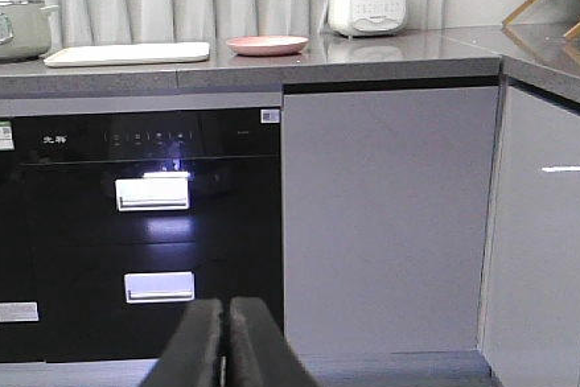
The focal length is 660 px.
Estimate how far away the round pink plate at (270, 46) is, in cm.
152.8
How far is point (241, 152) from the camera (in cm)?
144.3
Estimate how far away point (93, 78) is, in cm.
137.7
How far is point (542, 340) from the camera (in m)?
1.252
